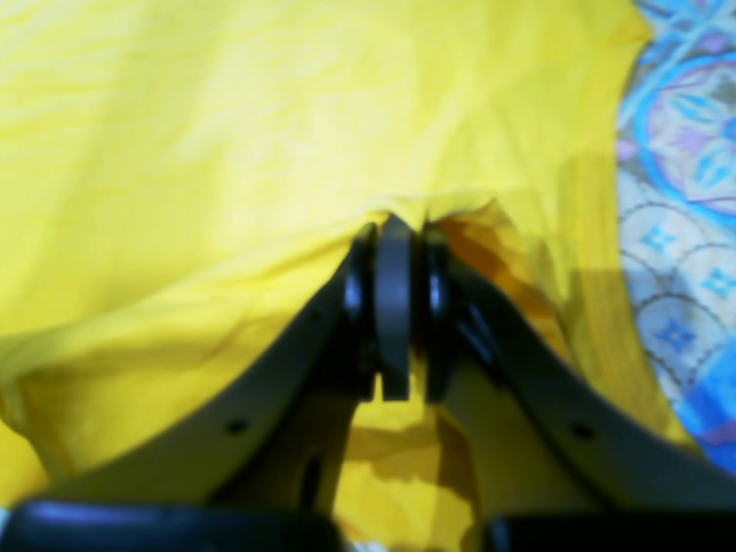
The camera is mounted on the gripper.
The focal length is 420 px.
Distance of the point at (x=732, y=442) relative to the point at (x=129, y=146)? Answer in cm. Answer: 34.5 cm.
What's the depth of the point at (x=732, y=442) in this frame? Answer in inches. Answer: 5.5 in.
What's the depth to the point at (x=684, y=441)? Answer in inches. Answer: 5.7 in.
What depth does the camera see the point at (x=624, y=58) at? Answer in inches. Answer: 7.9 in.
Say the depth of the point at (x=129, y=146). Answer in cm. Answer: 27.9 cm.
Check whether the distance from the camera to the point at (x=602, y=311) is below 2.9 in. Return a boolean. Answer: False
